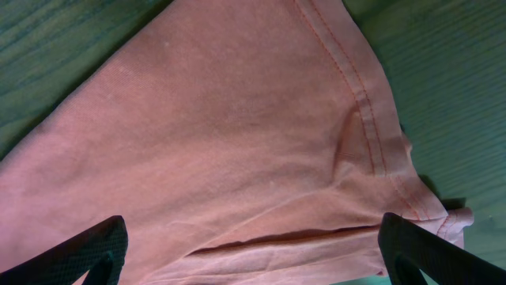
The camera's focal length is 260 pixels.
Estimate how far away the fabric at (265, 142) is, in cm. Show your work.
Physical size ≈ 24.5 cm
Edge pixels: (21, 142), (407, 142)
Size in pixels = 407 - 21 = 386 px
Distance from the camera = focal length · physical size / size in pixels = 260 · 24.5 / 386 = 16.5 cm
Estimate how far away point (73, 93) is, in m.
0.143
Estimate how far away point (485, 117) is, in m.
0.161
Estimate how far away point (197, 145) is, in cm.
16.4
